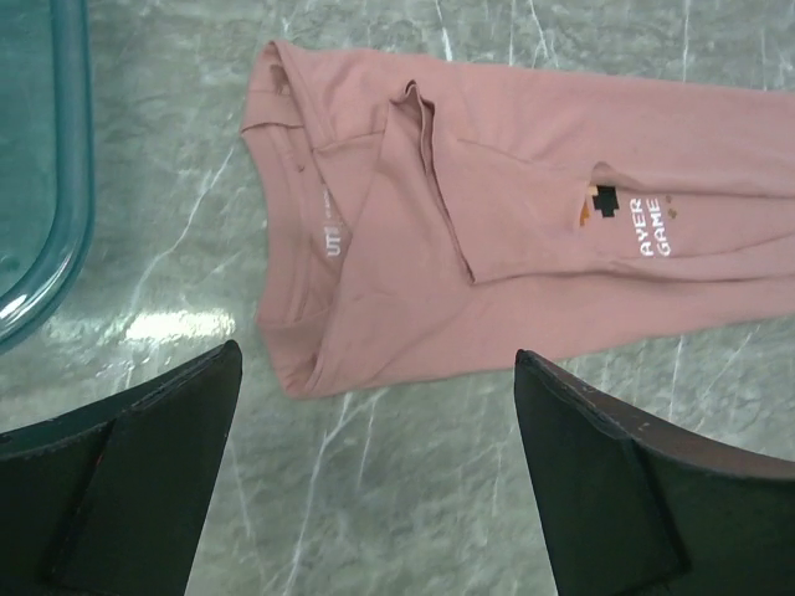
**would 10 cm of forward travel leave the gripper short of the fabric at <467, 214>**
Yep.

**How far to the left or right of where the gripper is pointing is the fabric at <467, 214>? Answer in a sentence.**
The lateral move that lines the hand up with the fabric at <467, 214> is 5.8 cm right.

